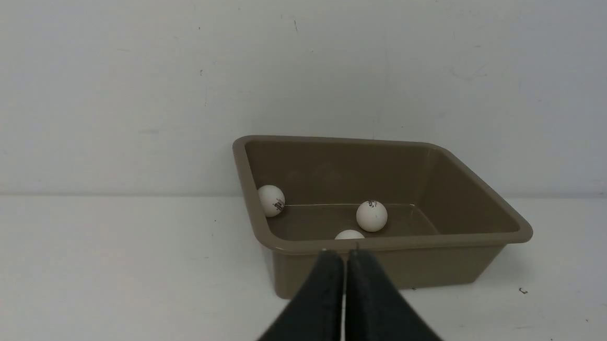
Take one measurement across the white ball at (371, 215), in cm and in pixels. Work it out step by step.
Actual span ≈ 3.8 cm
Opposite edges: (356, 215), (387, 215)
Apparent span = 387 - 356 = 31 px
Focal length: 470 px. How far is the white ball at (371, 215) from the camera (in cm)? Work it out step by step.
Depth = focal length * actual span / apparent span = 470 * 3.8 / 31 = 57.6 cm
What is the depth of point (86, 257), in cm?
47.4
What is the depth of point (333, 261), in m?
0.106
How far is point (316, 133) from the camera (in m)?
0.606
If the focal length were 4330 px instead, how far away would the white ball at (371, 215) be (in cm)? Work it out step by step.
Depth = focal length * actual span / apparent span = 4330 * 3.8 / 31 = 530.8 cm
